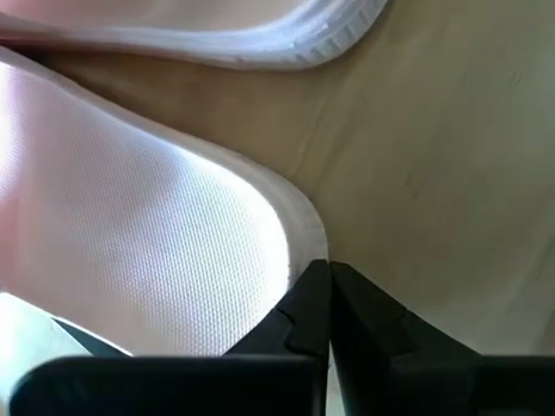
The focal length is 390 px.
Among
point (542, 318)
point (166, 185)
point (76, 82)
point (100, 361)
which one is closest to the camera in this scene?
point (100, 361)

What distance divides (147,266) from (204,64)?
0.254ft

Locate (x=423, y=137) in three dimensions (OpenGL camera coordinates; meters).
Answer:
(0.045, 0.022, -0.117)

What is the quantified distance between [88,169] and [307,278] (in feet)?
0.338

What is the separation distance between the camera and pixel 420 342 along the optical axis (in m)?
0.060

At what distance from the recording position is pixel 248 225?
126 millimetres

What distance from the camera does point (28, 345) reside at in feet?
0.632

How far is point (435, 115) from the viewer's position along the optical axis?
0.379ft

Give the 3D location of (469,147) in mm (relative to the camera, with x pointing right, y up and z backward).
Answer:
(57, 18, -112)

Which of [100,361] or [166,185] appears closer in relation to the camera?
[100,361]

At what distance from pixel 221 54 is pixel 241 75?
0.042ft

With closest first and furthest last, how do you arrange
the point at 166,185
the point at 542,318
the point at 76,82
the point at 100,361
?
the point at 100,361 < the point at 542,318 < the point at 166,185 < the point at 76,82

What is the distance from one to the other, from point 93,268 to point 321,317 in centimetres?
11.3

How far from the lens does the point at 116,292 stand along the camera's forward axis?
0.486 ft

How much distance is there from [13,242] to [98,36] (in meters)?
0.091

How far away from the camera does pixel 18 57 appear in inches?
6.21

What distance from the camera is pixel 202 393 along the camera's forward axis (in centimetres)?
3.5

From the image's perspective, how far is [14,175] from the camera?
0.162 metres

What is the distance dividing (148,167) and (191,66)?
0.043 metres

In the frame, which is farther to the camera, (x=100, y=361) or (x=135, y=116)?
(x=135, y=116)

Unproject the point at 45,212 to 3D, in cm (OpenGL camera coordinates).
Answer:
(-9.2, -0.2, -15.8)

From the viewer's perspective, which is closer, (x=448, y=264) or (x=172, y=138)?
(x=448, y=264)

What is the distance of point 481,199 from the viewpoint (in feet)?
0.362
